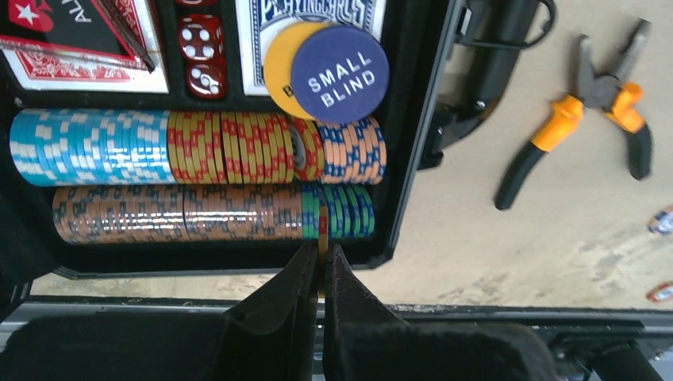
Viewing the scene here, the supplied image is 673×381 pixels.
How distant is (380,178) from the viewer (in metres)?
0.19

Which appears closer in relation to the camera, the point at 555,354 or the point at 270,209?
the point at 270,209

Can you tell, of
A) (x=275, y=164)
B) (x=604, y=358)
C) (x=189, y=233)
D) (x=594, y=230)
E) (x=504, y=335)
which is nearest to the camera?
(x=504, y=335)

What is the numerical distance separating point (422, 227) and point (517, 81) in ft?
0.43

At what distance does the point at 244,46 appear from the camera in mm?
155

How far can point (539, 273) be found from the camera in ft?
1.16

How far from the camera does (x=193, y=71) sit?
6.34 inches

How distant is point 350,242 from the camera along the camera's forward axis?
22.7 centimetres

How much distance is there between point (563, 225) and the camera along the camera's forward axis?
0.31 meters

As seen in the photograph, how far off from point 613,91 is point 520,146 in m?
0.06

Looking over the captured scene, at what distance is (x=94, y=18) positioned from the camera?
0.14 m

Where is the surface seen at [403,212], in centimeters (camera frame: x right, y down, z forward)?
(3.6, 1.1, 20.1)

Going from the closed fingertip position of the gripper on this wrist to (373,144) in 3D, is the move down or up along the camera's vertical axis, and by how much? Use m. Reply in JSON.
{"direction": "up", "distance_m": 0.050}

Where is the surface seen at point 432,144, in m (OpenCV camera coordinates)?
(0.049, -0.026, 0.184)

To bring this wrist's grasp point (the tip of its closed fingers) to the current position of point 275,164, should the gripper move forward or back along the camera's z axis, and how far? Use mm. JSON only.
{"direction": "forward", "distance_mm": 28}

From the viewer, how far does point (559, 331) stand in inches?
17.36

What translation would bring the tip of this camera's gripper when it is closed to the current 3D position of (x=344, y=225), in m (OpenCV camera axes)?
(0.009, -0.005, 0.062)

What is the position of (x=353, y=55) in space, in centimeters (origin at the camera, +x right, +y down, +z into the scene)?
(0.5, -6.3, 15.5)

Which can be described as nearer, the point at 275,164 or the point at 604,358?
the point at 275,164

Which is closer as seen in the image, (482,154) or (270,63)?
(270,63)

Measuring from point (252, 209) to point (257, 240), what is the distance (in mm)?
24

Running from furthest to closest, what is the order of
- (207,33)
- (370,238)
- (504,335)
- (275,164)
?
(370,238) > (275,164) > (207,33) > (504,335)

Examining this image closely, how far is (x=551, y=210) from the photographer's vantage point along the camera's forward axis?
292mm

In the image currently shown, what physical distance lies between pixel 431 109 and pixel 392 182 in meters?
0.05

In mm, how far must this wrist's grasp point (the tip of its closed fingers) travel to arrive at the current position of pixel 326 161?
52

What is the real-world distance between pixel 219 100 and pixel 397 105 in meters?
0.09

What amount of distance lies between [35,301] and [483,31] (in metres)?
0.41
